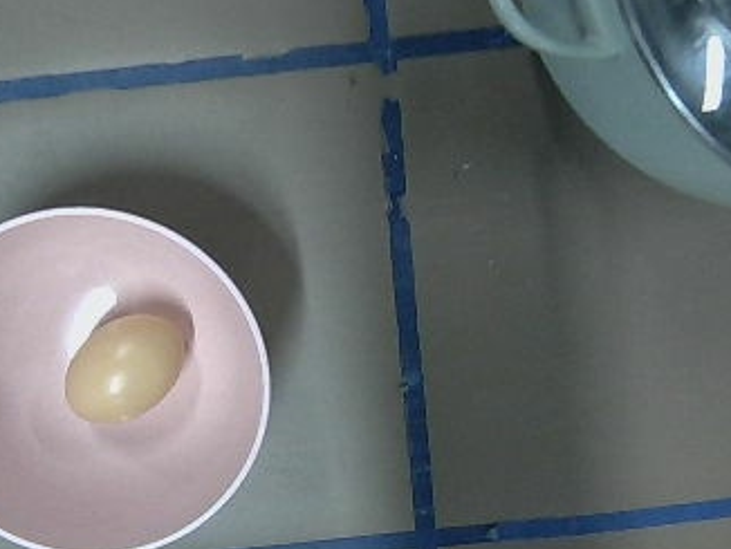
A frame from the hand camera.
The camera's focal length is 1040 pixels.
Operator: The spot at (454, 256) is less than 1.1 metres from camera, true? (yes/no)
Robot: yes
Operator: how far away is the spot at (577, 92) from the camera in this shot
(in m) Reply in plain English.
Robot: Somewhere near 0.429 metres.
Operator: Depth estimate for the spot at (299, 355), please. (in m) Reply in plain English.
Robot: 0.492 metres from the camera.
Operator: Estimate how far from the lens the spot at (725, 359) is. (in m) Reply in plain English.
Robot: I'd estimate 0.510 metres.
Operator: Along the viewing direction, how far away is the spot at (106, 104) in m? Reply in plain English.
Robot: Its depth is about 0.461 metres.
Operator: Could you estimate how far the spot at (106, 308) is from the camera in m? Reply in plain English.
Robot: Close to 0.475 metres.
